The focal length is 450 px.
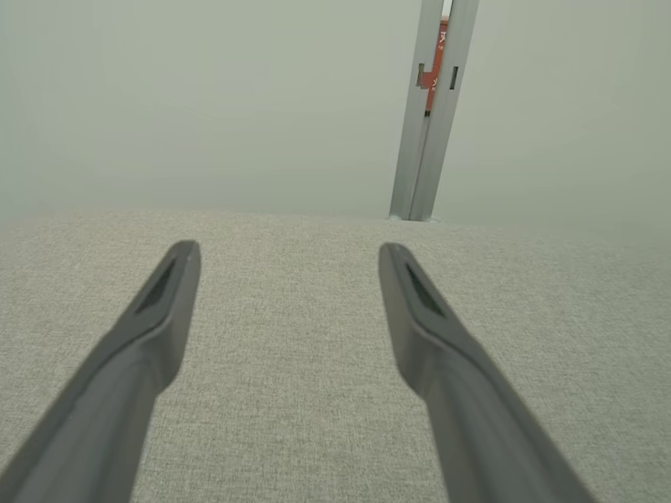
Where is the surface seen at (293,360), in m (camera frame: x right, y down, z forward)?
(-0.028, 0.070, 0.291)

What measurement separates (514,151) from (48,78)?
788mm

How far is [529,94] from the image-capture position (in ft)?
2.424

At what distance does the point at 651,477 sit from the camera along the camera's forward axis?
0.826ft

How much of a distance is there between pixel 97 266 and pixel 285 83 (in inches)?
18.11

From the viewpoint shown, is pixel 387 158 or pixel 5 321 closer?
pixel 5 321

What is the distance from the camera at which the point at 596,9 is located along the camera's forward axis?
0.683 meters

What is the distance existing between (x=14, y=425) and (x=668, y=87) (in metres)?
0.941

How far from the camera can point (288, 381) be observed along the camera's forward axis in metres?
0.277

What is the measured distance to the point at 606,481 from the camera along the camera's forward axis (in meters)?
0.248

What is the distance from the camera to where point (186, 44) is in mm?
660

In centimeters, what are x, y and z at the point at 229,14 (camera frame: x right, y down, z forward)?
(-15.9, -36.1, 64.5)

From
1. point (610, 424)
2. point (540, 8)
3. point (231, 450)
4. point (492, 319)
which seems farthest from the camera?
point (540, 8)

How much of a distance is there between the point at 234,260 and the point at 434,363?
12.73 inches

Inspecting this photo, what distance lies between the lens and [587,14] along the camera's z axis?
68.4 centimetres

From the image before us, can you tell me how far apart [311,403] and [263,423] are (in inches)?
1.23

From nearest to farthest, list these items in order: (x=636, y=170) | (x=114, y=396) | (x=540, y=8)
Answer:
(x=114, y=396), (x=540, y=8), (x=636, y=170)

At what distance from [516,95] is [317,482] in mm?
693

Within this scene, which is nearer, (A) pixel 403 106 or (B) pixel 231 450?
(B) pixel 231 450

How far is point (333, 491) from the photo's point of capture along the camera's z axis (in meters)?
0.224

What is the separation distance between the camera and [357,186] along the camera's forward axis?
803mm

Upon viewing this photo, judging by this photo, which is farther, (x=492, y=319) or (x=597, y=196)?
(x=597, y=196)

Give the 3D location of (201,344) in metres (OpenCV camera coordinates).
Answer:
(-0.090, 0.063, 0.293)
